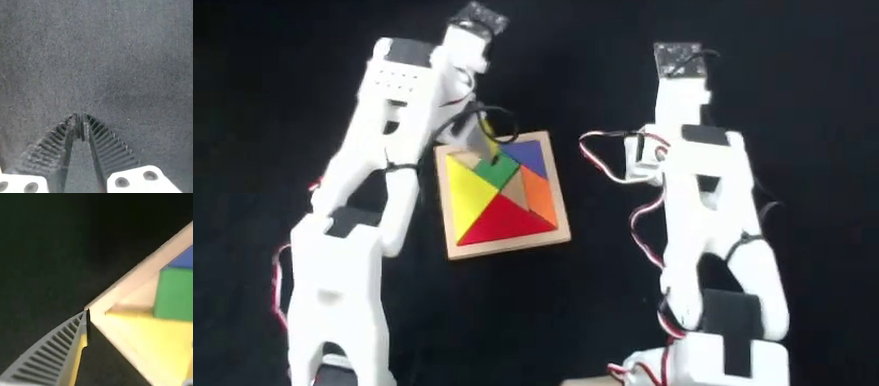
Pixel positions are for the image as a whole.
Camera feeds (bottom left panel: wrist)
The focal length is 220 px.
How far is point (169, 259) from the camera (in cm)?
13.4
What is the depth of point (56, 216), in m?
0.132
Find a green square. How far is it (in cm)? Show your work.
Location: (186, 292)
Edge pixels: (183, 320), (188, 268)
Size in the image = √((188 − 183)² + (320 − 268)²) = 52 px
Actual size ≈ 3.5 cm
Distance from the camera = focal length × actual size / size in the image = 220 × 3.5 / 52 = 14.8 cm
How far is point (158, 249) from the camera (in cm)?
13.5
